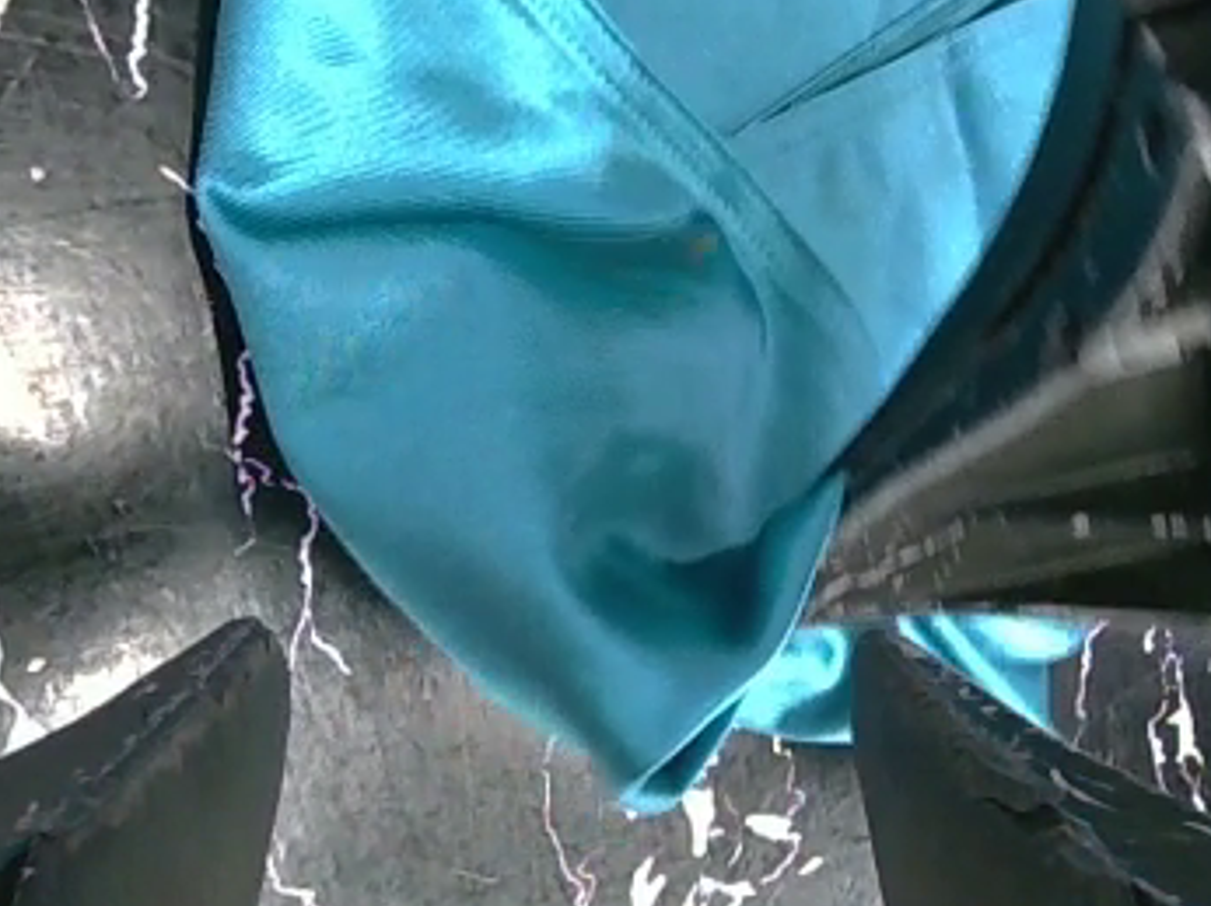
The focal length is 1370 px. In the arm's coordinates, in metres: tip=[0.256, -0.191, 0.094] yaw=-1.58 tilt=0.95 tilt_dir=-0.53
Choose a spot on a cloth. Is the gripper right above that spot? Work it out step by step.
Cloth: pixel (635, 64)
Spot straight below the gripper: (279, 569)
Gap right in the picture ≈ 0.061 m
Gap up in the picture ≈ 0.086 m
Picture right, in the arm's axes = (cos(yaw), sin(yaw)) = (cos(-1.58), sin(-1.58)) = (-0.009, -1.000)
Picture up, in the arm's axes = (-sin(yaw), cos(yaw)) = (1.000, -0.009)
Move = gap right · picture right + gap up · picture up = 0.061 · (-0.009, -1.000) + 0.086 · (1.000, -0.009) = (0.085, -0.062) m
Goal = tip + move = (0.256, -0.191) + (0.085, -0.062) = (0.341, -0.253) m
Distance to move = √(0.085² + (-0.062)²) = 0.105 m
Lined up (within 0.02 m)? 0.105 ≥ 0.02, so no
